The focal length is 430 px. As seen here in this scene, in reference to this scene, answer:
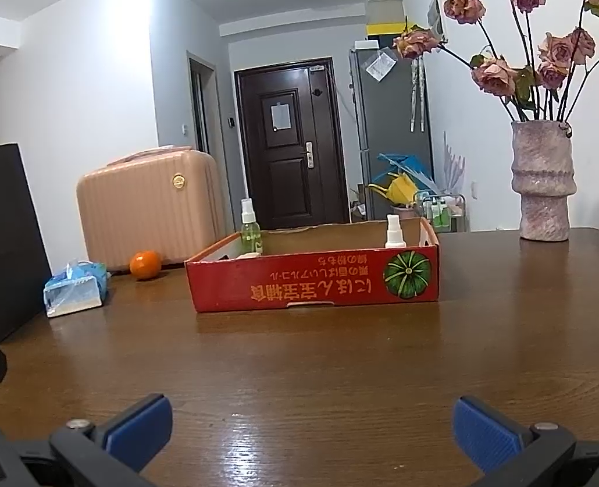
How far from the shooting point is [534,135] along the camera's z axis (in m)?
0.719

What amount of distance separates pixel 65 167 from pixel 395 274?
10.930ft

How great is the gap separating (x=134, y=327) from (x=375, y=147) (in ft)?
9.764

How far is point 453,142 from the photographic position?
8.002 ft

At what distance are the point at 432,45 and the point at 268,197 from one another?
457.5cm

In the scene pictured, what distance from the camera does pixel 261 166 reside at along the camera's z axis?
16.867ft

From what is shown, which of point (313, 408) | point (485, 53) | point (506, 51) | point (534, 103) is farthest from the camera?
point (485, 53)

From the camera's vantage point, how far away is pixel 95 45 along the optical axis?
2.892 m

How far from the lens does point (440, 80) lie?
2555 millimetres

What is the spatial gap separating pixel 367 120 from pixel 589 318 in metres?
3.042

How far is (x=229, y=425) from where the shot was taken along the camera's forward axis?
0.304 m

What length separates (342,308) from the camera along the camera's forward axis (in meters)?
0.526

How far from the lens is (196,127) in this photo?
380.5cm

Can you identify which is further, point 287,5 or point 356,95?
point 287,5

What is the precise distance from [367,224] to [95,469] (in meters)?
0.681

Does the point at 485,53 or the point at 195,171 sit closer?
the point at 195,171

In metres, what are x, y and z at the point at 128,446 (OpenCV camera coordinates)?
(-0.044, 0.050, 0.095)

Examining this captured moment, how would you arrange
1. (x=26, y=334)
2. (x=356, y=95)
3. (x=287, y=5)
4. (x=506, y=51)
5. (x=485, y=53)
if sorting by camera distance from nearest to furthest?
(x=26, y=334) < (x=506, y=51) < (x=485, y=53) < (x=356, y=95) < (x=287, y=5)

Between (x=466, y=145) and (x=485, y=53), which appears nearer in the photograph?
(x=485, y=53)

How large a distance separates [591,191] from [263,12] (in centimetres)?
445.8

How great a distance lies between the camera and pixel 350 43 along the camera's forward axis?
471.9 centimetres

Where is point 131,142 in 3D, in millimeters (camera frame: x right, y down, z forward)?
(-1243, -777, 3004)

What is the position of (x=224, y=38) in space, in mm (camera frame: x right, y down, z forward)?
(-905, -2482, 4737)
